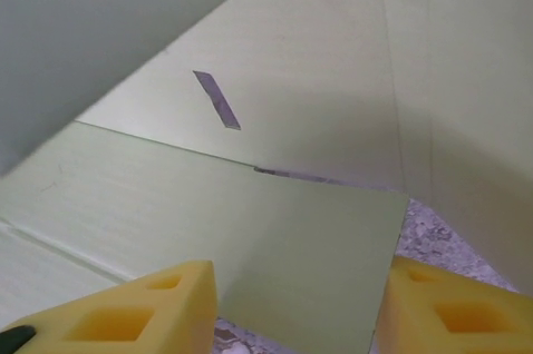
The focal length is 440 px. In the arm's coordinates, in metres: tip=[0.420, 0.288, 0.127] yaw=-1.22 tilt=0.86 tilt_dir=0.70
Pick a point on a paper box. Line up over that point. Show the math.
Paper box: pixel (297, 248)
Spot straight below the gripper: (297, 278)
Gap right in the image ≈ -0.002 m
Gap up in the image ≈ 0.007 m
Image right, in the arm's axes = (cos(yaw), sin(yaw)) = (cos(-1.22), sin(-1.22)) = (0.344, -0.939)
Image up, in the arm's axes = (-sin(yaw), cos(yaw)) = (0.939, 0.344)
Move = gap right × image right + gap up × image up = -0.002 × (0.344, -0.939) + 0.007 × (0.939, 0.344) = (0.006, 0.004) m
Target = tip + move = (0.420, 0.288) + (0.006, 0.004) = (0.426, 0.292) m
Distance to move = √(0.006² + 0.004²) = 0.007 m
Already lined up (within 0.02 m)? 0.007 < 0.02, so yes
